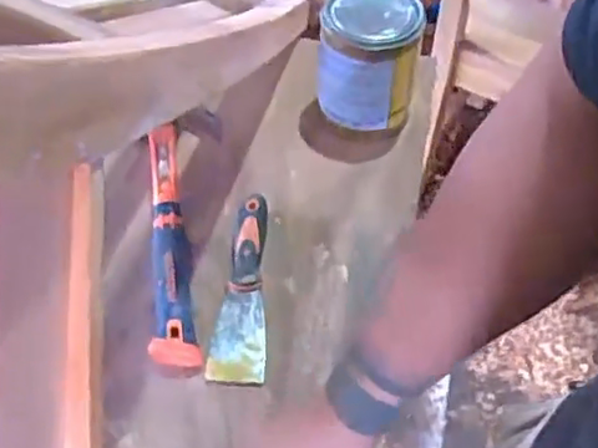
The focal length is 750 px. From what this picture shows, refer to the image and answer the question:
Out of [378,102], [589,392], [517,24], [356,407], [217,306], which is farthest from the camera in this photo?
[517,24]

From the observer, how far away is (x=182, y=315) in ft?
2.172

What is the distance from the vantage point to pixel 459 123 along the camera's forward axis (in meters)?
1.903

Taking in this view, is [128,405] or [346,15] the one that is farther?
[346,15]

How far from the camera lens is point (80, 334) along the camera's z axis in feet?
1.317

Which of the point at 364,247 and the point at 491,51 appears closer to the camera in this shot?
the point at 364,247

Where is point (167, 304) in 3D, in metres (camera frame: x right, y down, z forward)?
(-0.115, 0.070, 0.658)

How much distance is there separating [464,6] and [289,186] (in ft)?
2.457

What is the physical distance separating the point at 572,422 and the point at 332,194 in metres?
0.462

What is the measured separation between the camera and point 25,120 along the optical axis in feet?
0.969

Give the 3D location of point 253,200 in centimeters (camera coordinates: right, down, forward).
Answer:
(-4.5, -2.3, 74.4)

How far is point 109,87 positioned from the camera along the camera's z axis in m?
0.367

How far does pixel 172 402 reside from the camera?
0.640 meters

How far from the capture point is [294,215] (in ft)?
2.536

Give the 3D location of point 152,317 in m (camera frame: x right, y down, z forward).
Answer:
(-0.129, 0.083, 0.663)

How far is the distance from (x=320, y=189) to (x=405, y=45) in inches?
6.55

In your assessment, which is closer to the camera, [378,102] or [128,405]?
[128,405]

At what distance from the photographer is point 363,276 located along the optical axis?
27.57 inches

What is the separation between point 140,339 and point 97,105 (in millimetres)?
337

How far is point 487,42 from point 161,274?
965 mm

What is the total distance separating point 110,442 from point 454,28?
1024 mm

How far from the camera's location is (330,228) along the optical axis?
747 mm

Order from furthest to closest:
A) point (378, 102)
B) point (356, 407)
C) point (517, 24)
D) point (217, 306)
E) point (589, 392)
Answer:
point (517, 24), point (378, 102), point (217, 306), point (356, 407), point (589, 392)
